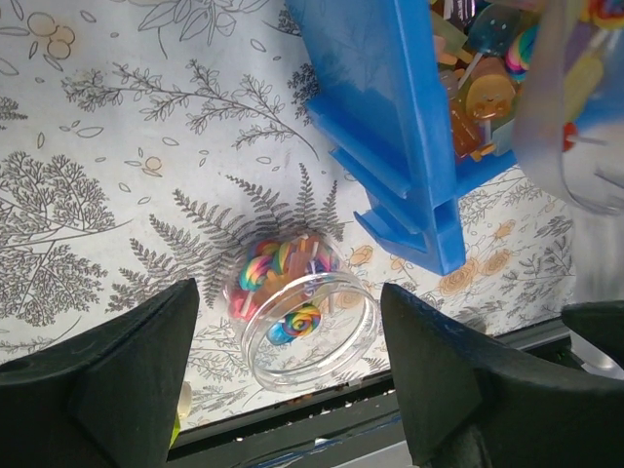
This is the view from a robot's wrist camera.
Compared with the jaws, the translucent plastic scoop is off to the right.
Along where the gripper points, the separation between its tips and the blue bin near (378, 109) is 0.052 m.
The side of the gripper that the blue bin is on is the right.
